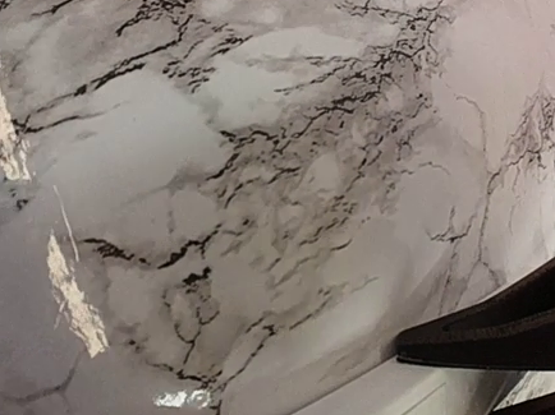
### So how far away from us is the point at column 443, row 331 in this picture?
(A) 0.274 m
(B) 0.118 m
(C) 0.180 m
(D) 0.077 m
(B) 0.118 m

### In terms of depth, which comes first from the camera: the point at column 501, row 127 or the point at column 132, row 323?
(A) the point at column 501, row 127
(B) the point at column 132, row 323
(B) the point at column 132, row 323

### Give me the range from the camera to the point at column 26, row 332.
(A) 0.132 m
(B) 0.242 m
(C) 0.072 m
(C) 0.072 m

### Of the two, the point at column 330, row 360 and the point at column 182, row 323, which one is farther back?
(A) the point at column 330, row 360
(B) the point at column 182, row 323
(A) the point at column 330, row 360

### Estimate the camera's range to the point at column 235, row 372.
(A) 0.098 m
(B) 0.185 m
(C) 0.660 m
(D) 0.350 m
(A) 0.098 m

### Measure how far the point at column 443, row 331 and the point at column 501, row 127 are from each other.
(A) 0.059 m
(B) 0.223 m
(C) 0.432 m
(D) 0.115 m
(D) 0.115 m

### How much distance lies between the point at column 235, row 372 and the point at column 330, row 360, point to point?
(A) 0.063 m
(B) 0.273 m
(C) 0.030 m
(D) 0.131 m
(C) 0.030 m

